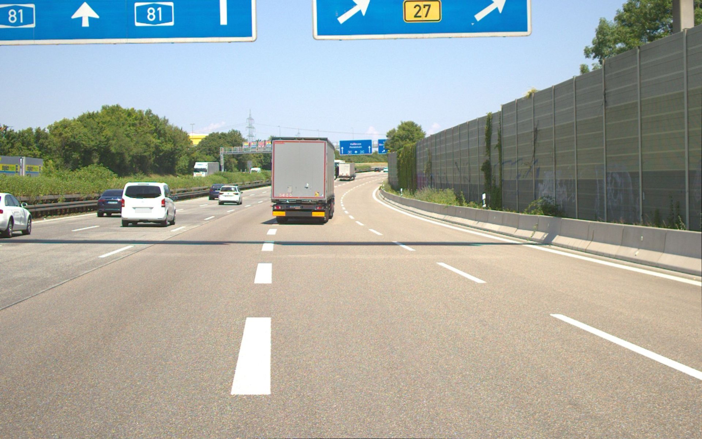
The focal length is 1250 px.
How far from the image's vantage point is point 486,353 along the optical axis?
40.0ft

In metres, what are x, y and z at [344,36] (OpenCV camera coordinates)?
(-0.10, -4.83, 34.20)

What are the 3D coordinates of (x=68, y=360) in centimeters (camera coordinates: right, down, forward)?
(-253, 130, 1130)

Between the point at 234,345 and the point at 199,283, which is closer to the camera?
the point at 234,345

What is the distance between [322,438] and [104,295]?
10899mm

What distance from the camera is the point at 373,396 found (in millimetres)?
9583

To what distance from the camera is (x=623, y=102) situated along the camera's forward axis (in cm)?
3881

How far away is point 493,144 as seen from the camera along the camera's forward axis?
66502 mm

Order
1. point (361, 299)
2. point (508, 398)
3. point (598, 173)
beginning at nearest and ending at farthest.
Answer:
point (508, 398)
point (361, 299)
point (598, 173)

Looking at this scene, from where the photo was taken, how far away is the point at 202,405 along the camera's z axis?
9.01 m

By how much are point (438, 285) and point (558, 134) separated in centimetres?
2907

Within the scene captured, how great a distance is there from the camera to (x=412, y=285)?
826 inches

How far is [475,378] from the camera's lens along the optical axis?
10.4m

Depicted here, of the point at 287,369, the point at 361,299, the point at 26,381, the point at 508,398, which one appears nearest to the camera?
the point at 508,398

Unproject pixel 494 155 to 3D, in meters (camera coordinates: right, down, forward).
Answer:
(7.66, -3.11, 66.05)

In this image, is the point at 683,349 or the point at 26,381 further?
the point at 683,349

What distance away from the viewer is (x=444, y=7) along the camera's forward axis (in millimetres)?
34239

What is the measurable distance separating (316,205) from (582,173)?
1522 cm

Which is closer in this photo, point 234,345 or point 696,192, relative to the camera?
point 234,345

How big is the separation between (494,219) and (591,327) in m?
38.4

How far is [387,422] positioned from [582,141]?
37320 millimetres

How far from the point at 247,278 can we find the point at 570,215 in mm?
25427

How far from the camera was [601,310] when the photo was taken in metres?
16.9
